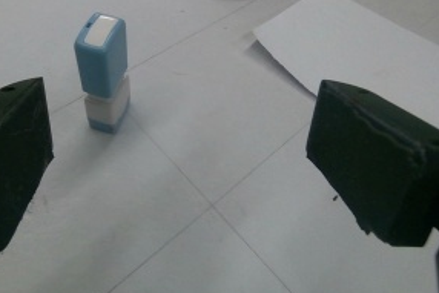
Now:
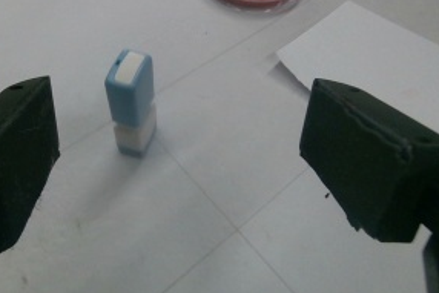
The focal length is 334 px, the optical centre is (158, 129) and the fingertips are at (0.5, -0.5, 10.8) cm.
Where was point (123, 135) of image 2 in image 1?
[94, 108]
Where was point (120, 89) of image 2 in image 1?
[90, 53]
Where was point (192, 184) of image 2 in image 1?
[166, 160]
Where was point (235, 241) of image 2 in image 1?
[210, 217]
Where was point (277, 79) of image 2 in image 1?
[253, 57]
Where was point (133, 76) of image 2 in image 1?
[104, 39]
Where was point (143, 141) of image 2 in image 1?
[115, 115]
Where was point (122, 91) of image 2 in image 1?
[92, 55]
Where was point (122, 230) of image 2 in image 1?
[92, 207]
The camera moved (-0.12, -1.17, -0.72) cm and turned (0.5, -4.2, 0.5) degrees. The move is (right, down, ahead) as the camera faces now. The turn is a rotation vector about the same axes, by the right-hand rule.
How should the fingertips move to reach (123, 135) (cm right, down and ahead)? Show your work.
Same point in image 1: (94, 108)
Lens distortion: small
With the camera's turn undone = (94, 108) rotated by (-0.5, 4.2, -0.5) degrees = (119, 112)
Disparity in y = 112 - 135 = -23 px
Pixels from centre = 112 - 129 = -17 px
Depth = (focal length * move down - pixels from centre * move ahead) / disparity = (334 * (-1.17) - (-17) * (-0.72)) / (-23) = (-390.78 - 12.24) / (-23) = -403.02 / (-23) = 17.5 cm
Right of the camera = (x - centre x) * depth / focal length = (123 - 158) * 17.5 / 334 = -1.8 cm
Down from the camera = (y - centre y) * depth / focal length = (135 - 129) * 17.5 / 334 = 0.3 cm
From the fingertips = (right, down, depth) - fingertips = (-1.8, 0.3, 17.5) - (0.5, -0.5, 10.8) = (-2.3, 0.8, 6.7) cm
Between the fingers? no
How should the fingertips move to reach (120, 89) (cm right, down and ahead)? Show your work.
Same point in image 1: (90, 53)
Lens distortion: small
With the camera's turn undone = (90, 53) rotated by (-0.5, 4.2, -0.5) degrees = (115, 57)
Disparity in y = 57 - 89 = -32 px
Pixels from centre = 57 - 129 = -72 px
Depth = (focal length * move down - pixels from centre * move ahead) / disparity = (334 * (-1.17) - (-72) * (-0.72)) / (-32) = (-390.78 - 51.84) / (-32) = -442.62 / (-32) = 13.8 cm
Right of the camera = (x - centre x) * depth / focal length = (120 - 158) * 13.8 / 334 = -1.6 cm
Down from the camera = (y - centre y) * depth / focal length = (89 - 129) * 13.8 / 334 = -1.7 cm
From the fingertips = (right, down, depth) - fingertips = (-1.6, -1.7, 13.8) - (0.5, -0.5, 10.8) = (-2.1, -1.2, 3.0) cm
Between the fingers? no
